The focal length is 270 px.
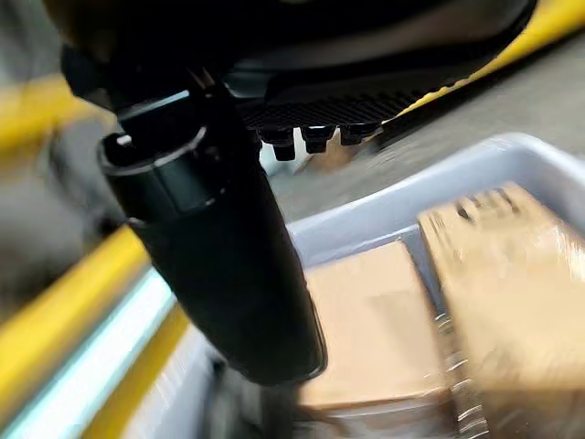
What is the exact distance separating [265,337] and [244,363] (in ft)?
0.04

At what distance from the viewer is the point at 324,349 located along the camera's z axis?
9.1 cm

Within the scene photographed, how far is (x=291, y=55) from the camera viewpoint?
4.7cm

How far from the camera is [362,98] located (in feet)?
0.20

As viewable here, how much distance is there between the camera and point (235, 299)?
6.6cm

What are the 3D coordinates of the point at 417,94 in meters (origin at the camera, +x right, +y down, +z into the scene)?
(0.028, -0.030, 0.062)

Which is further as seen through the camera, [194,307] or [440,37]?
[194,307]

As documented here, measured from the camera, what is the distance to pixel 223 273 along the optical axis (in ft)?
0.20

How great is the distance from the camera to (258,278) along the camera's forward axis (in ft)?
0.21

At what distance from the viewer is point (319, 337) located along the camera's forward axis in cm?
8.9

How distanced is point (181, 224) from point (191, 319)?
1.18 inches

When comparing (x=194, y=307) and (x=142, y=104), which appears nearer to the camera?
(x=142, y=104)

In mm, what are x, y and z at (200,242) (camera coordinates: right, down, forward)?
(-19, 3, 56)

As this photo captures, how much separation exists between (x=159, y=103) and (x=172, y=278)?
0.04m

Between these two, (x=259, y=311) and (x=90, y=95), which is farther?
(x=259, y=311)

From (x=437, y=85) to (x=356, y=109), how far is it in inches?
0.67

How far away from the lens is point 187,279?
0.06 metres

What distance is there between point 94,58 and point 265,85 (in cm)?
2.7

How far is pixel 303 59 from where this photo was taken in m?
0.05

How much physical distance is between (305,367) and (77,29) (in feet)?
0.30

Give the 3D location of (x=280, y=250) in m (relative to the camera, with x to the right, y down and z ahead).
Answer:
(-0.003, 0.005, 0.067)
